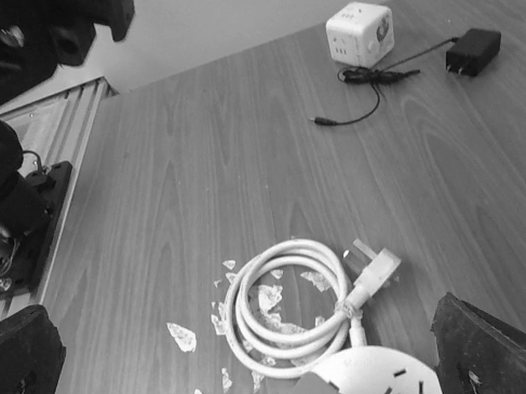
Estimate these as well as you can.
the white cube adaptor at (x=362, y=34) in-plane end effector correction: Right by 0.131 m, up by 0.013 m
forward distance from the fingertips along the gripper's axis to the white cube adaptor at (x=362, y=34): 0.429 m
